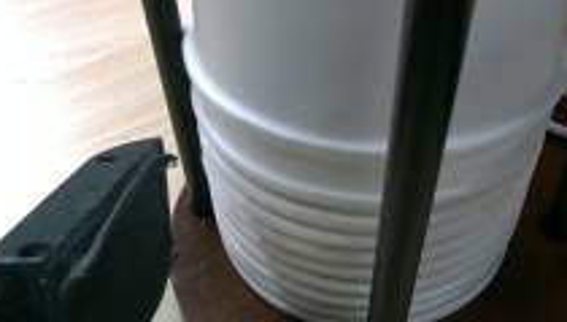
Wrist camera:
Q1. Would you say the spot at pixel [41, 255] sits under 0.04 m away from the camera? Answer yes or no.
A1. no

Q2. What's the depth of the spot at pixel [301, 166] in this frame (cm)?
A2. 10.0 cm

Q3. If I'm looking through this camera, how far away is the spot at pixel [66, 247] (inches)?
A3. 2.7 in

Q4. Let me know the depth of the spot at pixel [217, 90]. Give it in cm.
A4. 10.4 cm

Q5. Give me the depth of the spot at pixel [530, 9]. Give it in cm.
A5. 8.4 cm

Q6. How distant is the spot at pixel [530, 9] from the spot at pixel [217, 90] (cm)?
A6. 5.4 cm

